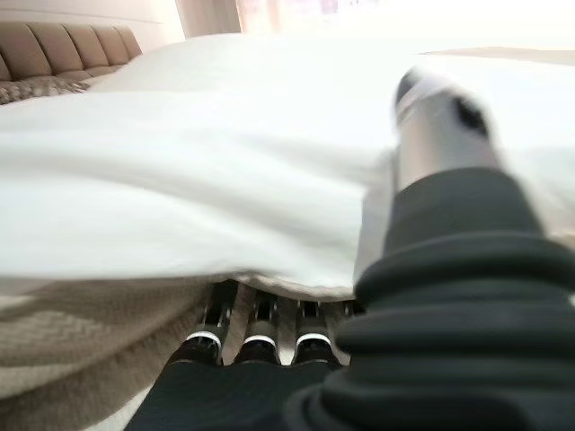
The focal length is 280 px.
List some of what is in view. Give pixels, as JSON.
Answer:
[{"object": "white cloth", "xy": [181, 180]}]

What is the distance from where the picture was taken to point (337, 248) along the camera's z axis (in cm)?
9.1

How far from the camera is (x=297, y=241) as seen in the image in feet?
0.30

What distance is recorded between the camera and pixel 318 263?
0.298 ft
